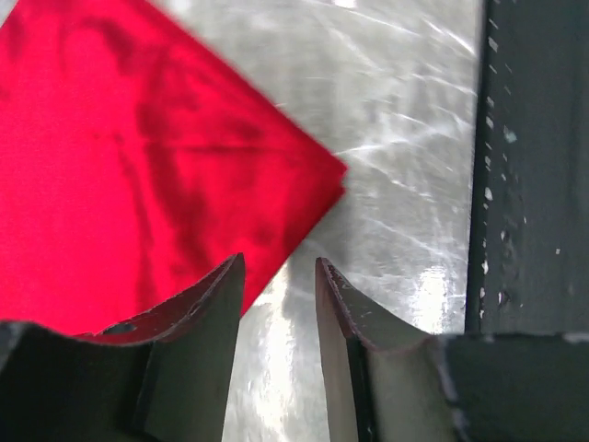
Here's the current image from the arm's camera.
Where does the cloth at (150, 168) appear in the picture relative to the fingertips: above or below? above
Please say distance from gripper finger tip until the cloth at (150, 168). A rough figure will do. about 12 centimeters
